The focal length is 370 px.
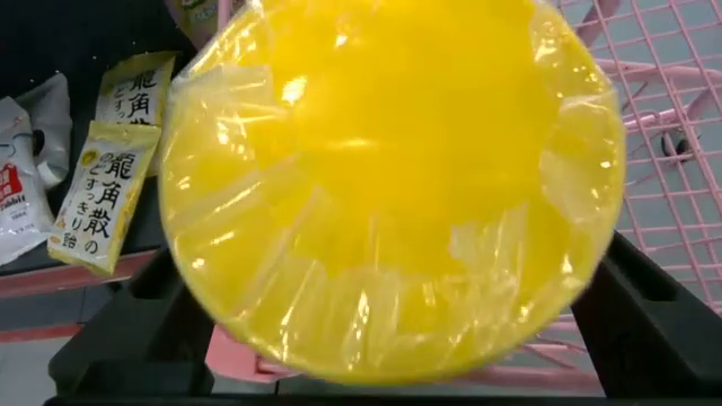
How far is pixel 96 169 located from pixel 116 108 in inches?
3.58

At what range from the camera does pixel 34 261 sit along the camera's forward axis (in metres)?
0.499

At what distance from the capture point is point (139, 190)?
0.451 metres

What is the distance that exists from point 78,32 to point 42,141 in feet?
0.534

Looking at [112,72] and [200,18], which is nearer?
[200,18]

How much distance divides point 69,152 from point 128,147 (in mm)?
136

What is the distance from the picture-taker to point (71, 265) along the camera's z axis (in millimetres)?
476

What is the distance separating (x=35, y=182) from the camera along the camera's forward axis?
49.5cm

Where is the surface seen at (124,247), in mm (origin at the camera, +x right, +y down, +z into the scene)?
(-289, 54, 453)

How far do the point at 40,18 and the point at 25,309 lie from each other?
96.1cm

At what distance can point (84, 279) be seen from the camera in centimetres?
49.7

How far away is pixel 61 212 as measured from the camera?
473 mm

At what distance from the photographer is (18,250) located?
1.648 ft

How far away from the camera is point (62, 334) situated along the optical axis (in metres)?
1.018

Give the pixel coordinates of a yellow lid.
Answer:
(395, 169)

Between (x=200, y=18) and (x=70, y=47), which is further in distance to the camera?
(x=70, y=47)

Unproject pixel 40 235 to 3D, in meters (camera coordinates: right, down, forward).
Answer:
(-0.426, 0.042, 0.490)
